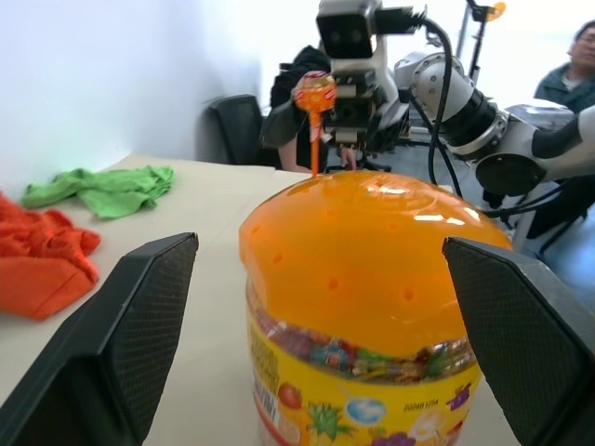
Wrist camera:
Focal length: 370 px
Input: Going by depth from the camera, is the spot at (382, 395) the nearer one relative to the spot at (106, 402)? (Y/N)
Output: N
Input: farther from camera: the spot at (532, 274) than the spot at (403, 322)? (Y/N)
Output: N
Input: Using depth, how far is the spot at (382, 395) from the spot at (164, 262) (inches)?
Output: roughly 4.9 inches
